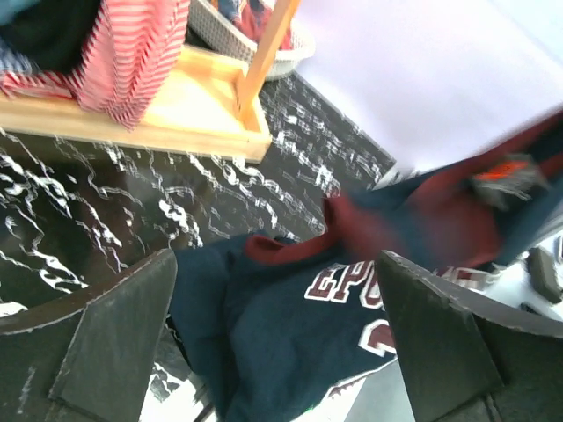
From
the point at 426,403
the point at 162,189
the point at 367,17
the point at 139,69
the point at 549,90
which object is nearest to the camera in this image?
the point at 426,403

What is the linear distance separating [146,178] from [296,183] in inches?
10.46

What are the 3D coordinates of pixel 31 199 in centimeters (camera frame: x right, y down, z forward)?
(-30.5, -1.8, 41.0)

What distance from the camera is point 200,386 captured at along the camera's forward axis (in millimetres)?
372

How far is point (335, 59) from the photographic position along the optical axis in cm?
85.8

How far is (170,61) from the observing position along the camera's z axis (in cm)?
38.7

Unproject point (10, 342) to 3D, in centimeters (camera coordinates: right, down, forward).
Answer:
(-4.7, 2.2, 5.9)

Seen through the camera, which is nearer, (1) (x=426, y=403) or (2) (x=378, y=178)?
(1) (x=426, y=403)

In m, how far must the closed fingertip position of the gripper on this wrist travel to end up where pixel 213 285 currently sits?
0.284

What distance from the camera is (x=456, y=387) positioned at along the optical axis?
84 mm

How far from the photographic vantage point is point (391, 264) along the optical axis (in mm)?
133

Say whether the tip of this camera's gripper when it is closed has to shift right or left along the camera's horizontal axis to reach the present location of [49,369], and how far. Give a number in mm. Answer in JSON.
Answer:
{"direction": "left", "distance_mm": 45}

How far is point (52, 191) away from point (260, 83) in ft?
1.253

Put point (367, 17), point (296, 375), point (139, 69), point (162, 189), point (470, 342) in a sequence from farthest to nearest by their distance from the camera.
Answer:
1. point (367, 17)
2. point (162, 189)
3. point (139, 69)
4. point (296, 375)
5. point (470, 342)

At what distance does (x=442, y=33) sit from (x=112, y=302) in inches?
32.66

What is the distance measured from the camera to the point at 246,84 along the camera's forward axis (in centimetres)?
64.2

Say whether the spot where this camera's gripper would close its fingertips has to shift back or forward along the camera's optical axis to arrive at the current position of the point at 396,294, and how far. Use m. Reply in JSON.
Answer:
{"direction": "back", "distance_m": 0.022}

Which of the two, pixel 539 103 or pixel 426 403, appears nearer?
pixel 426 403

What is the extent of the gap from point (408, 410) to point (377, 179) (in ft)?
1.533

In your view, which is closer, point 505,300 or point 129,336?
point 129,336

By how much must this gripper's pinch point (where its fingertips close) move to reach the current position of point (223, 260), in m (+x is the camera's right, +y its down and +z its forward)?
(-0.073, 0.040, 0.289)

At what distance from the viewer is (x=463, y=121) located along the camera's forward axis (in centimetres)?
76.4

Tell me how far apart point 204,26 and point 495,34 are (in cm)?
60.5

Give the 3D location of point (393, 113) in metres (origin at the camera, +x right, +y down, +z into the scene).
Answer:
(0.271, -0.246, 0.835)

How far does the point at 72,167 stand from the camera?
45.9 cm

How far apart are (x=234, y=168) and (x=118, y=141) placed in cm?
18.6

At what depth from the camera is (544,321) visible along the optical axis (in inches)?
3.03
